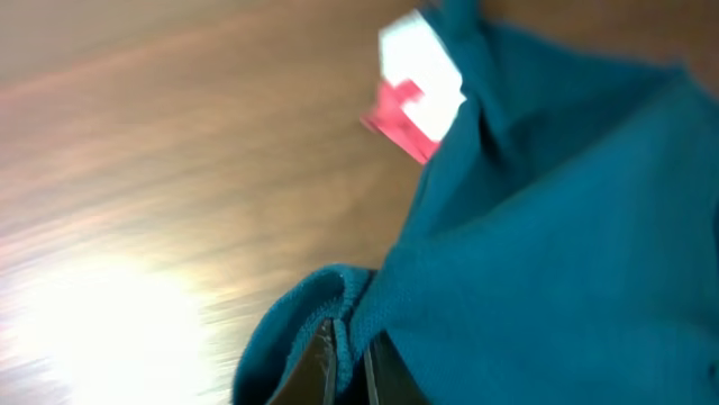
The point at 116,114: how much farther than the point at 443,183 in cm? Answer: 11.1cm.
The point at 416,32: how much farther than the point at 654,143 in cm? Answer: 12.1cm.
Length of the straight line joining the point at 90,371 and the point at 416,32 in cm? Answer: 51.1cm.
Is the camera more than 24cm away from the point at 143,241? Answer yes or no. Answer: Yes.
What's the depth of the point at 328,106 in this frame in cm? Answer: 43.5cm.
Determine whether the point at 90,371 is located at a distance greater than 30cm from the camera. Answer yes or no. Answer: Yes.
